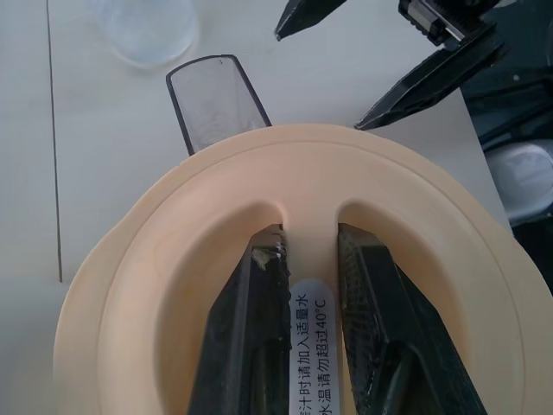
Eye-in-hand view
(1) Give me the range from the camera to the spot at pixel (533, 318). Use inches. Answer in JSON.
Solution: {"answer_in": 3.5}
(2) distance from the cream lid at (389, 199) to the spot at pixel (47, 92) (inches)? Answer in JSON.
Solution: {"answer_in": 13.3}
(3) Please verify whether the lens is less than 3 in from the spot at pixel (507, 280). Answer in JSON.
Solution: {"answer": false}
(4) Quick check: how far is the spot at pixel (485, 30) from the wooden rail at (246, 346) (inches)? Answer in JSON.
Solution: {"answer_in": null}
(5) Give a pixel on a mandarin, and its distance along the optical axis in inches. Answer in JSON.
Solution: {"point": null, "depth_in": null}
